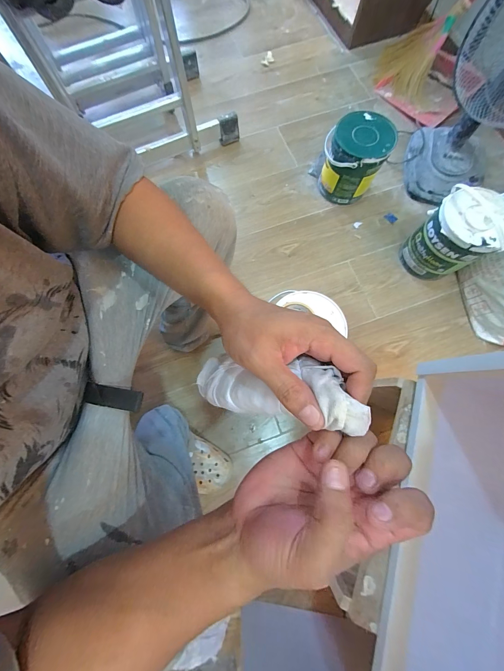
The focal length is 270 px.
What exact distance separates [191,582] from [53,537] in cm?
19.9

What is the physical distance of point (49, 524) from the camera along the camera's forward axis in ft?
1.055

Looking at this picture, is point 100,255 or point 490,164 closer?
point 100,255

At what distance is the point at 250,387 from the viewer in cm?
25.1

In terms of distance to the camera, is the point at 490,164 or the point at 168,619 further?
the point at 490,164

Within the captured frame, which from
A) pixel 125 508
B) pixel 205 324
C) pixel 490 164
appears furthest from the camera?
pixel 490 164

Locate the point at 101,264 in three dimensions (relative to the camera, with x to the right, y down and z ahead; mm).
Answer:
(-219, -106, 373)

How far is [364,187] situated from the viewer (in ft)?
2.767

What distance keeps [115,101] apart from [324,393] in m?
1.282

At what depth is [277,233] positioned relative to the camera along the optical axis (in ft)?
2.924

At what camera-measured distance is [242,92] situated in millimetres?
995

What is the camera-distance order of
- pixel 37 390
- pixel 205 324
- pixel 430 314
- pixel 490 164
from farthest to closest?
1. pixel 490 164
2. pixel 430 314
3. pixel 205 324
4. pixel 37 390

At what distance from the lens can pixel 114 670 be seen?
0.218 m

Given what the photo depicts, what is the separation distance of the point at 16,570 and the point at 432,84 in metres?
1.745

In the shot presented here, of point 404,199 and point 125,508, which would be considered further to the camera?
point 404,199

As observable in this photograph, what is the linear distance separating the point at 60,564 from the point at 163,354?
54.0 cm

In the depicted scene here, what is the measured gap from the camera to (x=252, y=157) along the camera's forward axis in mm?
933

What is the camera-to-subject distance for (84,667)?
0.215 meters

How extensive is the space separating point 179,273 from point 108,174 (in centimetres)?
12.5

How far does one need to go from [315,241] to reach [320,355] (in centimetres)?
76.8

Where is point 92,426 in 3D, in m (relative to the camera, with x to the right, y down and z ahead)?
(-0.200, 0.108, 0.343)

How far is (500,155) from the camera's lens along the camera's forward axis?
0.947 metres

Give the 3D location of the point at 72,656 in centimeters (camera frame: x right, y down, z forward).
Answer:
(-13.1, 22.7, 21.7)
